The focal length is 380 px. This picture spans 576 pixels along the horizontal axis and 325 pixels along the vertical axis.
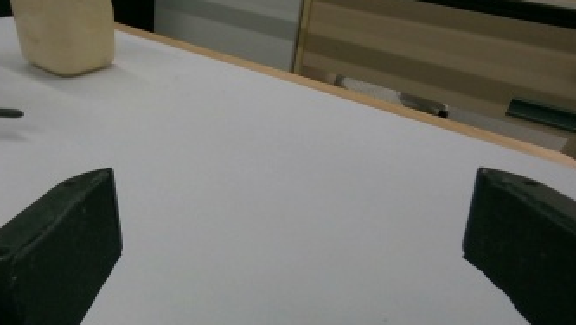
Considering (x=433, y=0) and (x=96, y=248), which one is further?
(x=433, y=0)

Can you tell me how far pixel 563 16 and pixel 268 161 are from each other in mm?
946

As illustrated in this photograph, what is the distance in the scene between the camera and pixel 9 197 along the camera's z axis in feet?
0.728

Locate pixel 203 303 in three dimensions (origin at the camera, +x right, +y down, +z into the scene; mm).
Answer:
(-42, 70, 183)

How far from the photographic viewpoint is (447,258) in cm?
24.3

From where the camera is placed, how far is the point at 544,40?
3.995ft

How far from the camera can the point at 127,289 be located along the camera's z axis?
7.16 inches

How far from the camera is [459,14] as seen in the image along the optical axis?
1.285 m

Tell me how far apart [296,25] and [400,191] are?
1.328m

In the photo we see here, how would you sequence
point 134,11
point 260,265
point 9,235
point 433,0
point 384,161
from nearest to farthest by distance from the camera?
1. point 9,235
2. point 260,265
3. point 384,161
4. point 433,0
5. point 134,11

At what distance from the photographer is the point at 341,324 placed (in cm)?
18.7

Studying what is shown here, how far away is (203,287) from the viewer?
19.1 cm

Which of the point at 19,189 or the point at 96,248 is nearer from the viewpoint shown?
the point at 96,248

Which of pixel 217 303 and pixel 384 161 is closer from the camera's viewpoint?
pixel 217 303

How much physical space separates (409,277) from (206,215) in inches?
5.02

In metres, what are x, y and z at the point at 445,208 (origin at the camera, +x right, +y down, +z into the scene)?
(0.117, 0.034, 0.292)

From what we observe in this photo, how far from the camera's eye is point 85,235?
72mm

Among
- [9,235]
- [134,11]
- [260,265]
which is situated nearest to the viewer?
[9,235]

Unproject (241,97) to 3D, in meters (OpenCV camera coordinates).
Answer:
(-0.053, -0.072, 0.417)

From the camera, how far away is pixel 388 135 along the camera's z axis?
388 mm

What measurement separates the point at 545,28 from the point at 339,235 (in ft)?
4.276

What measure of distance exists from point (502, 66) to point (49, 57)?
134.8 centimetres

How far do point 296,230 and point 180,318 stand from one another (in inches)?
3.66
